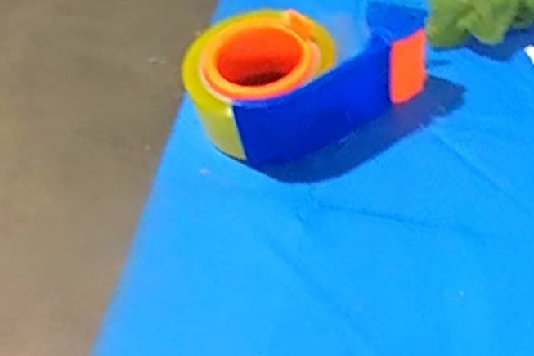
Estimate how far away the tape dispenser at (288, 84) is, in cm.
42.3
